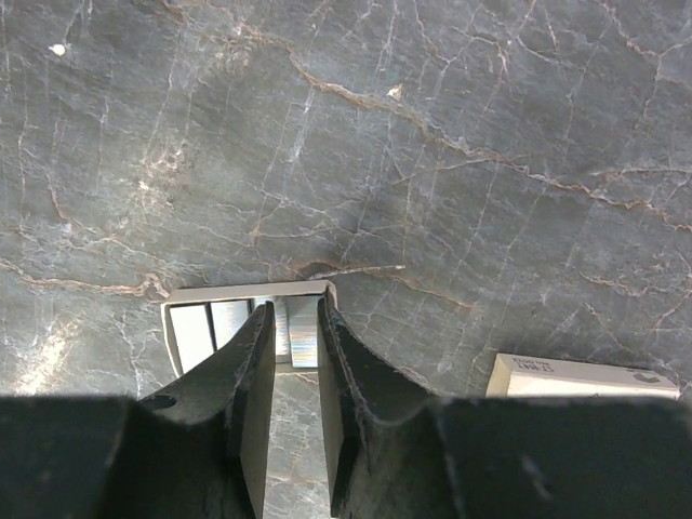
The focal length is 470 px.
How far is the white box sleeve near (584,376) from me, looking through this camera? 16.0 cm
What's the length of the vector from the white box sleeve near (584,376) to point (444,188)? 7.7 cm
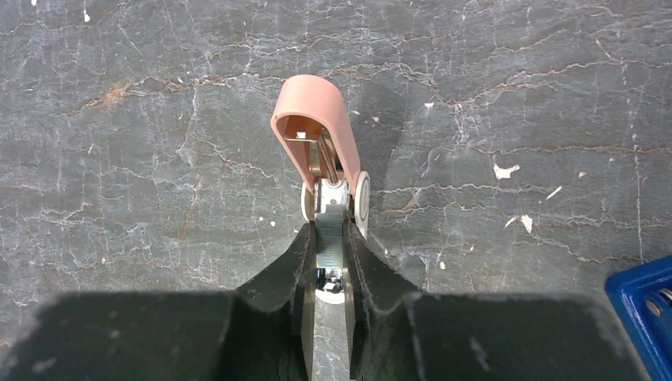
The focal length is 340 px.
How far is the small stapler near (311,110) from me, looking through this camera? 10.6 cm
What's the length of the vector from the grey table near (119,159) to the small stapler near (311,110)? 16.7 cm
